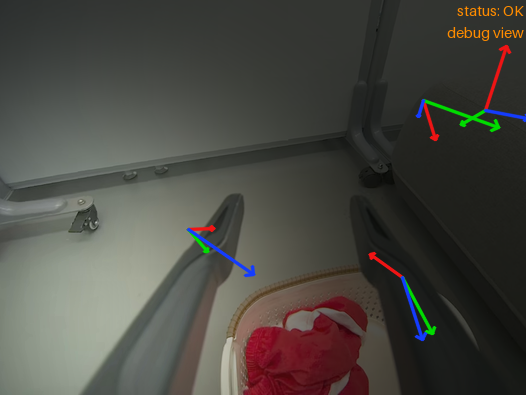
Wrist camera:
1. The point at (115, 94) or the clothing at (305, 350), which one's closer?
the clothing at (305, 350)
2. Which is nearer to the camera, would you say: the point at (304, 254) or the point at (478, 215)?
the point at (478, 215)
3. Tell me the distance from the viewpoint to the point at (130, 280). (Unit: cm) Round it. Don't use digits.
sixty-one centimetres
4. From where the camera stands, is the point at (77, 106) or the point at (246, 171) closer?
the point at (77, 106)
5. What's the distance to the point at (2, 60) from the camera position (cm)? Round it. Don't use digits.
fifty-eight centimetres
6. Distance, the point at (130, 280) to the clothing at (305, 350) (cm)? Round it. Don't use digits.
forty-four centimetres
